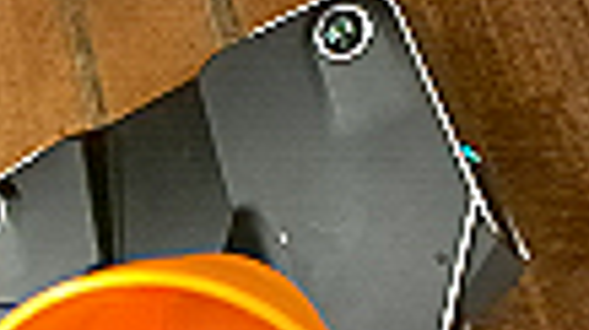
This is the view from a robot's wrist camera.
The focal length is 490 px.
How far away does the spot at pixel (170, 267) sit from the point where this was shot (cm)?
Roughly 11.6 centimeters.
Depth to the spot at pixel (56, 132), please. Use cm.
The spot at pixel (56, 132) sits about 97.5 centimeters away.
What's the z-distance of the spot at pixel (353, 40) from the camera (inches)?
Approximately 18.4 inches.
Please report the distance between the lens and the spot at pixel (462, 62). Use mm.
About 706 millimeters.
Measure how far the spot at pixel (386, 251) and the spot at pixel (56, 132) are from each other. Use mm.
Somewhere around 805 millimeters.
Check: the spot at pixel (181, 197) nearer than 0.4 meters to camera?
no
